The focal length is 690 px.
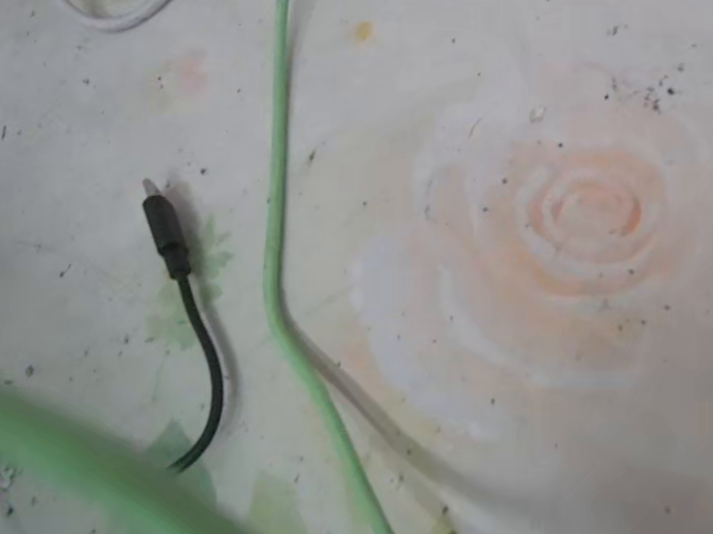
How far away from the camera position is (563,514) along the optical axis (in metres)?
0.147

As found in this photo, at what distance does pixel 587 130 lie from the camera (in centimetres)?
16.6

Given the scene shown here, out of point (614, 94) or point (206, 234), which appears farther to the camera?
point (206, 234)

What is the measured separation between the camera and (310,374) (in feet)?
0.596

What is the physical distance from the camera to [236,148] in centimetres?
21.2

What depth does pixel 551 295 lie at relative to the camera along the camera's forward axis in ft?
0.523

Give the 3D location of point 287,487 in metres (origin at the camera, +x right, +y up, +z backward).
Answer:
(-0.014, -0.048, -0.177)

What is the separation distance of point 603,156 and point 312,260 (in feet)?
0.264

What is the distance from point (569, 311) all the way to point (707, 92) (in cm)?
6.1

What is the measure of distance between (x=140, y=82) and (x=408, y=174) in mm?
102

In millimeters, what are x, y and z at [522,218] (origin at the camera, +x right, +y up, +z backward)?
(42, 11, -167)

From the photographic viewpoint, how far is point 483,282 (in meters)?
0.168

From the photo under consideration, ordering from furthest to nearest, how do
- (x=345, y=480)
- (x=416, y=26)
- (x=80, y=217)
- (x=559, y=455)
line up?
(x=80, y=217) > (x=416, y=26) > (x=345, y=480) > (x=559, y=455)

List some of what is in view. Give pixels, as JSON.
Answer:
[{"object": "green cable", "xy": [276, 102]}]

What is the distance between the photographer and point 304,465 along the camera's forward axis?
0.579 feet

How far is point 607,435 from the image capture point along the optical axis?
0.482ft

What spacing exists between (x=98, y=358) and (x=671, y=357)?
0.504ft

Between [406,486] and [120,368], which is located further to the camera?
[120,368]
